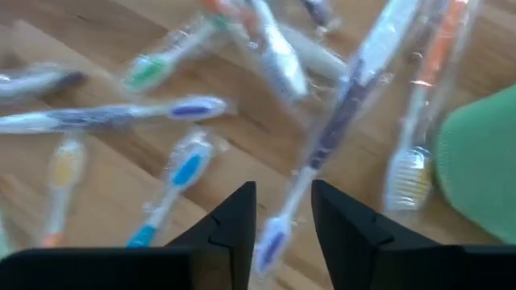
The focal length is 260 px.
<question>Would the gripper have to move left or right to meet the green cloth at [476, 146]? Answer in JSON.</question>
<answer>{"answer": "right"}</answer>
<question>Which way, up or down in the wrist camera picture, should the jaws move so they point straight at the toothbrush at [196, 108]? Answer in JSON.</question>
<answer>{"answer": "up"}</answer>
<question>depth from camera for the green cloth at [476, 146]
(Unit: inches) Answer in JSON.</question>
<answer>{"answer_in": 4.8}</answer>
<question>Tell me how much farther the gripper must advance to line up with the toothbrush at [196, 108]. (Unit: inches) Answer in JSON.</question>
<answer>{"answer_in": 1.9}</answer>
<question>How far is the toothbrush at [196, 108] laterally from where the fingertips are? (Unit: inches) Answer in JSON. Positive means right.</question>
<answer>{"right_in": -1.9}</answer>
